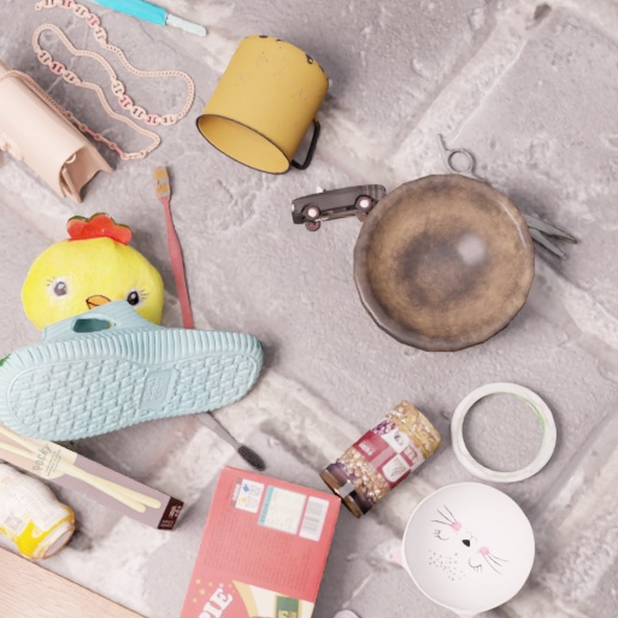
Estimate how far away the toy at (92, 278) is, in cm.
105.0
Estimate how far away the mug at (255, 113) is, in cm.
105.9
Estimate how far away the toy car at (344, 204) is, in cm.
106.1
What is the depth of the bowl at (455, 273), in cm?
102.4
